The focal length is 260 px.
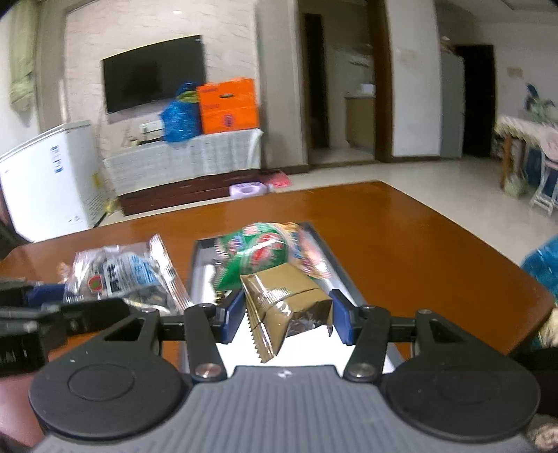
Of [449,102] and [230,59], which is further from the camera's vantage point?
[449,102]

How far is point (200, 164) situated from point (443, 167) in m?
2.675

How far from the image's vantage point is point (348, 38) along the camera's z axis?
3.023 metres

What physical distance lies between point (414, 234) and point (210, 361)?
456 millimetres

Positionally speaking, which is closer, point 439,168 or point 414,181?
point 414,181

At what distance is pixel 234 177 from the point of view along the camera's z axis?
79.36 inches

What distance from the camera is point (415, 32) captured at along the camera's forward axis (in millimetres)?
2054

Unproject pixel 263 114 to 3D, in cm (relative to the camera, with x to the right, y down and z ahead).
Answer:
(-18.8, -110.4, 221.7)

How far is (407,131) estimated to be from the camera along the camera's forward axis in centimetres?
264.5

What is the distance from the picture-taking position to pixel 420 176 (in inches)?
90.62

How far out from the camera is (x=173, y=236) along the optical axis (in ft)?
1.624

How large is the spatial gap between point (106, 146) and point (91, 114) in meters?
0.383

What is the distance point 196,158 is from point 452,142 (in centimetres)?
322.0

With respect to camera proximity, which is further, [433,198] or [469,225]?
[433,198]

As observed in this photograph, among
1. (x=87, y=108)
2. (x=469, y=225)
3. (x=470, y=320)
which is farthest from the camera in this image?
(x=87, y=108)

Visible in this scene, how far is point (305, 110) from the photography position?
7.497ft

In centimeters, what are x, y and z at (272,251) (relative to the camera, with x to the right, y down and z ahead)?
(-1.3, 2.1, 29.8)

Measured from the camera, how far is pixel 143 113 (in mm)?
1942

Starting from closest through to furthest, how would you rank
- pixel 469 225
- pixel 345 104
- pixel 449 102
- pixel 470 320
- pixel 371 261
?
pixel 470 320 < pixel 371 261 < pixel 469 225 < pixel 449 102 < pixel 345 104

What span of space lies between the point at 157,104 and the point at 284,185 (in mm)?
1406

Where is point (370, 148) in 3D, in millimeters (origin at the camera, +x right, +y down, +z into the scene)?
(1182, -1161, 3281)

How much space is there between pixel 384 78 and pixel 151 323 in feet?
10.071

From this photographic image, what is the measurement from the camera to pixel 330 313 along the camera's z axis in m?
0.127
